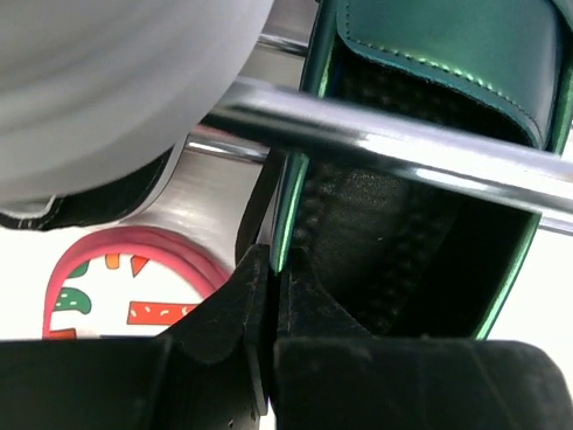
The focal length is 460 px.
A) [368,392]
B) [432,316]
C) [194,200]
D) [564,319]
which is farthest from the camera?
[564,319]

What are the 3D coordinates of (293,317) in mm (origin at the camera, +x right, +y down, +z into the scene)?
(1, 19, 87)

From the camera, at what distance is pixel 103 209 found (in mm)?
179

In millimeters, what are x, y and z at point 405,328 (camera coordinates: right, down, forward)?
(42, 40, 159)

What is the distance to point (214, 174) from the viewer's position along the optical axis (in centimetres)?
25.3

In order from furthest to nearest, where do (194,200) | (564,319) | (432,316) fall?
(564,319)
(194,200)
(432,316)

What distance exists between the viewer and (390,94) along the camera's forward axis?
15.6 centimetres

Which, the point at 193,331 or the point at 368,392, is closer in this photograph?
the point at 368,392

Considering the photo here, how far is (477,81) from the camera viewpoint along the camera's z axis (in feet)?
0.323

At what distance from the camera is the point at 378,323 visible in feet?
0.541

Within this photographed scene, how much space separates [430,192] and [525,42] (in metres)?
0.066

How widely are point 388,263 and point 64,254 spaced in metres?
0.164

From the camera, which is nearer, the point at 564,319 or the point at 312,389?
the point at 312,389

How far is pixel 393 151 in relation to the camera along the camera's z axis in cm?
7.1

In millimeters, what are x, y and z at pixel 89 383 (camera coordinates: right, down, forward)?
(-14, 12, 32)

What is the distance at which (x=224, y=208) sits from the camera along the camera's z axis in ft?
0.836

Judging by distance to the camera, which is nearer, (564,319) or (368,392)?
(368,392)

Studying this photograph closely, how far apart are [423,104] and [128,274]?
0.153 m

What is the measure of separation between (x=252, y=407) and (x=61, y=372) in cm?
4.2

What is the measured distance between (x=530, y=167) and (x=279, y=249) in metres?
0.063

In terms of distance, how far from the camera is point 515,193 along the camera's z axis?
75 millimetres

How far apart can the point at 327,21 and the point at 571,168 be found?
6.1cm

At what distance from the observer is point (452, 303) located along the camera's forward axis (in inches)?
5.71
